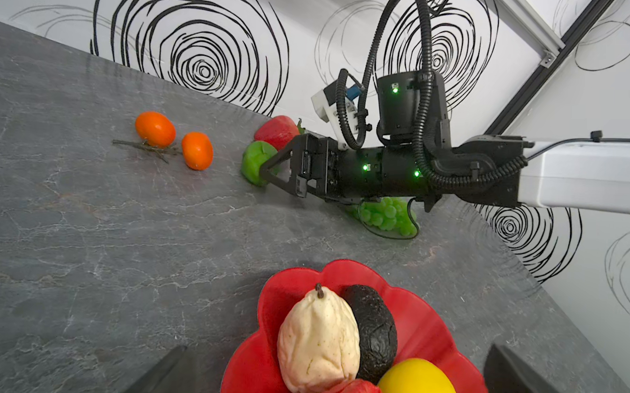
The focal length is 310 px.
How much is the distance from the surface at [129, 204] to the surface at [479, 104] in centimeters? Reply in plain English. The surface at [129, 204] and the surface at [479, 104] sit about 83.8 cm from each other.
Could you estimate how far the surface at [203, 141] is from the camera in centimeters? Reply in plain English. The distance from the camera to the surface at [203, 141] is 39.3 cm.
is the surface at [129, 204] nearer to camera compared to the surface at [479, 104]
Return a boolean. true
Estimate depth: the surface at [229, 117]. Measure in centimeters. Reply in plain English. Relative to the camera, the surface at [229, 117] sits at a depth of 54.6 cm.
